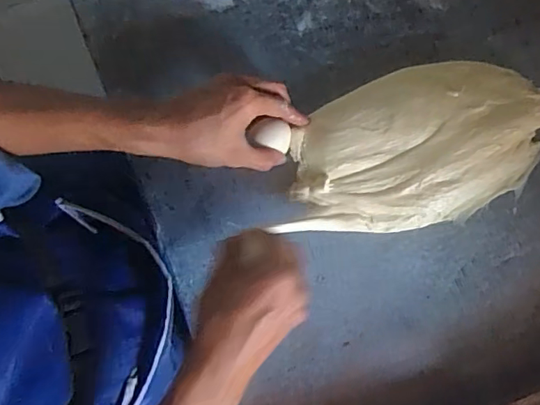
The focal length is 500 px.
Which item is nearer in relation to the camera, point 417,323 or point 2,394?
point 2,394

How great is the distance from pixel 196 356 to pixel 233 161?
171 mm

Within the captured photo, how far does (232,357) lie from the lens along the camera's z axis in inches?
14.68

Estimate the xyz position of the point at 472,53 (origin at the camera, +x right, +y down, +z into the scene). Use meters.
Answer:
(0.215, -0.159, 0.497)

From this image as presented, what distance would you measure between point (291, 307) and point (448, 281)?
7.72 inches

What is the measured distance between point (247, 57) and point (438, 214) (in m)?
0.26

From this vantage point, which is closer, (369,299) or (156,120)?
(156,120)

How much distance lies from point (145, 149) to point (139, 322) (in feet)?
0.55

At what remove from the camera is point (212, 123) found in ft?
1.41

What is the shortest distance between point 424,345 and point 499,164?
196 mm

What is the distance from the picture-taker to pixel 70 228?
476 millimetres

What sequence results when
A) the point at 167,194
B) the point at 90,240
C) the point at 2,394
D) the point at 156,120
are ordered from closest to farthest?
the point at 2,394 → the point at 156,120 → the point at 90,240 → the point at 167,194

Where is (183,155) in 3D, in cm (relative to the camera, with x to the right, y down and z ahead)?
(-7.4, -4.1, 44.7)

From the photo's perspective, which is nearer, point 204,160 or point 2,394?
point 2,394

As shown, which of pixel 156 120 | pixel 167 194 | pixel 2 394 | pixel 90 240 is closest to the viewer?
pixel 2 394

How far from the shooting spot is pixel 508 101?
0.46m

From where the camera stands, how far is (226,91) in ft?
1.43

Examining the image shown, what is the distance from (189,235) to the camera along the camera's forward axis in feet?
1.74

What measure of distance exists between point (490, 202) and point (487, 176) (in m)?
0.04

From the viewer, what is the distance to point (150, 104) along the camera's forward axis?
0.45 m

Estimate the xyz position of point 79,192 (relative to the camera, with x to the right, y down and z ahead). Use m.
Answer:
(-0.180, -0.011, 0.508)

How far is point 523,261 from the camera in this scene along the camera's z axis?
0.48 metres

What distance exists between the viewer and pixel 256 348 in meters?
0.38
